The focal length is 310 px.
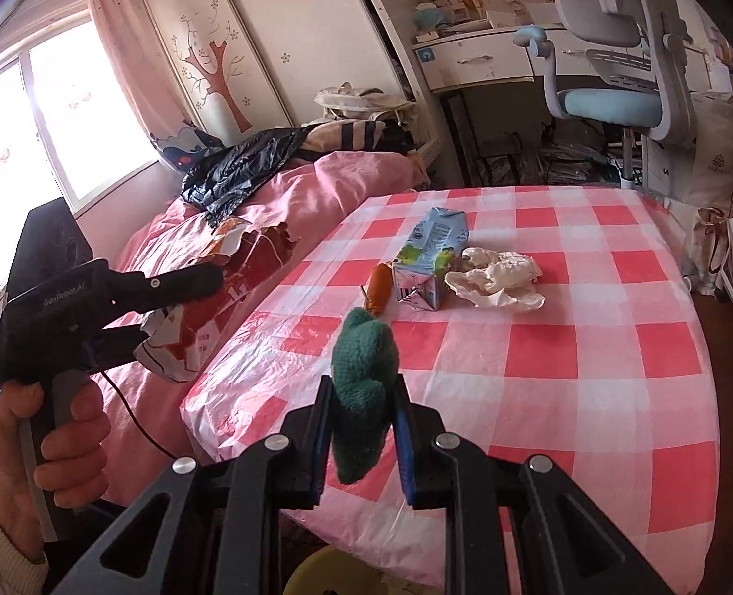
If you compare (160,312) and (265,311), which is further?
(265,311)

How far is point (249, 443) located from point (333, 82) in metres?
1.321

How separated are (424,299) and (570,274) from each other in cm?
14.8

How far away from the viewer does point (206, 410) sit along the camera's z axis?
0.258m

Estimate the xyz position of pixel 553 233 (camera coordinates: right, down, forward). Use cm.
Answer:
(21.7, -7.6, 30.2)

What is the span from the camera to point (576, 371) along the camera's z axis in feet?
0.568

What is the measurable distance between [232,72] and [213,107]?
10.64 inches

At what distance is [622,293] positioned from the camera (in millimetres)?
200

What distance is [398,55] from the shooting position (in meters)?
0.844

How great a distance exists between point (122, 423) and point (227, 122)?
1632 mm

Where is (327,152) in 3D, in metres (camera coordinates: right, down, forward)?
(-0.104, -0.396, 0.762)

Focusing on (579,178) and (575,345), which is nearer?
(575,345)

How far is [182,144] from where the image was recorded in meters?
1.170

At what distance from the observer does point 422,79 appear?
91.0 centimetres

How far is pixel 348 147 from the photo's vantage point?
2.495ft

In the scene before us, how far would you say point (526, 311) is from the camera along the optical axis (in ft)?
0.772

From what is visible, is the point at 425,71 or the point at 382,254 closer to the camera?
the point at 382,254

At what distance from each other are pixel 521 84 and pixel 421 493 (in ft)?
5.609

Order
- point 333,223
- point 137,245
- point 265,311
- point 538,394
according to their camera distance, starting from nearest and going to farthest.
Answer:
point 538,394, point 265,311, point 333,223, point 137,245

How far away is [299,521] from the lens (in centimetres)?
16.5

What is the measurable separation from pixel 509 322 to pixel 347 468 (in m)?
0.186

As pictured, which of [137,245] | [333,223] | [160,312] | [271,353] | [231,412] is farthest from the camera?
[137,245]

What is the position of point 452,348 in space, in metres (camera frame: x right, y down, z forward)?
(0.069, 0.040, 0.237)
